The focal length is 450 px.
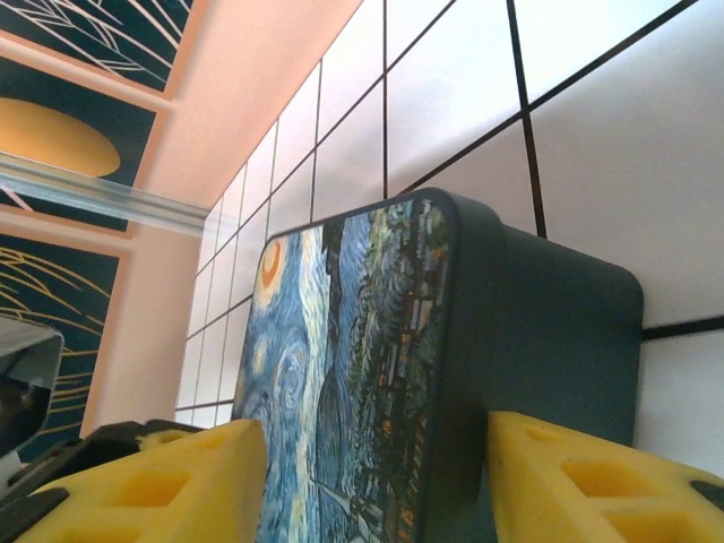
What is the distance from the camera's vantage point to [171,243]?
2.489 feet

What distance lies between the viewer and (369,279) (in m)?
0.11

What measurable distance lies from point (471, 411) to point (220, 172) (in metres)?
0.65

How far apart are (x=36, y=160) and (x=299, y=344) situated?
714 mm

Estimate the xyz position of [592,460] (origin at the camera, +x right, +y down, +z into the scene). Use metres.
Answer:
(0.036, 0.029, 0.070)

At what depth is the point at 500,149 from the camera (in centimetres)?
19.5

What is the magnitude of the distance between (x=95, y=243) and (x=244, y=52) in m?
0.43

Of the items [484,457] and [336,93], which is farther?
[336,93]

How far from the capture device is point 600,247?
14.7 centimetres

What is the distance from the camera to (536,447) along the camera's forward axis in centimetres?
7.4

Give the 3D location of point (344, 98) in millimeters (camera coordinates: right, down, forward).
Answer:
(-13, -139, 349)

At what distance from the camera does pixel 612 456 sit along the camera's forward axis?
7.0 centimetres

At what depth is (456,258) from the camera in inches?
3.32

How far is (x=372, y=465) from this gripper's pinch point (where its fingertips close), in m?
0.007

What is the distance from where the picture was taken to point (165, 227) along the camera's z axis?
0.75 m

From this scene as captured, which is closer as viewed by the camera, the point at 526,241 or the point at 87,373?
the point at 526,241

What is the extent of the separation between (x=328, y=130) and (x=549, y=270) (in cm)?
29.1

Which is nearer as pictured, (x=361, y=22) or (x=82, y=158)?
(x=361, y=22)

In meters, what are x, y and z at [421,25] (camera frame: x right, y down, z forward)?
(0.037, -0.154, 0.272)

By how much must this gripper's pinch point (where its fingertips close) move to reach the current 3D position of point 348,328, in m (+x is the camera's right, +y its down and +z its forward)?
(-0.005, -0.021, 0.021)

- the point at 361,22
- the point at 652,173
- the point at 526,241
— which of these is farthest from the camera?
the point at 361,22

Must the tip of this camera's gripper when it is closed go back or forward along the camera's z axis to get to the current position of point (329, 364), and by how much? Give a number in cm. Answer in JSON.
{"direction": "forward", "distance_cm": 2.8}

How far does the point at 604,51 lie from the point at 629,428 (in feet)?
0.43

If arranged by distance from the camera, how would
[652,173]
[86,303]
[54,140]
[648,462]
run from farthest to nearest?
1. [86,303]
2. [54,140]
3. [652,173]
4. [648,462]

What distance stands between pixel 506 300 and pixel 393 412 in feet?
0.11

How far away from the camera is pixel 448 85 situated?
23.7 centimetres

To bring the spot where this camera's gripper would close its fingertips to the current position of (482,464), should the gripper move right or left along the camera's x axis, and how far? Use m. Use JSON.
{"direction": "right", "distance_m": 0.022}
